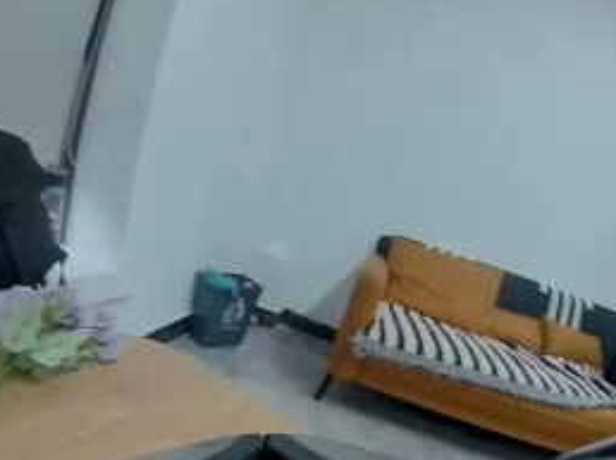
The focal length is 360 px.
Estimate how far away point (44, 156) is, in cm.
90.8
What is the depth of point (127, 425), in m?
0.351
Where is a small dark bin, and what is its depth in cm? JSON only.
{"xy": [225, 299], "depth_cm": 144.6}
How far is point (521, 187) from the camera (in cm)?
145.5
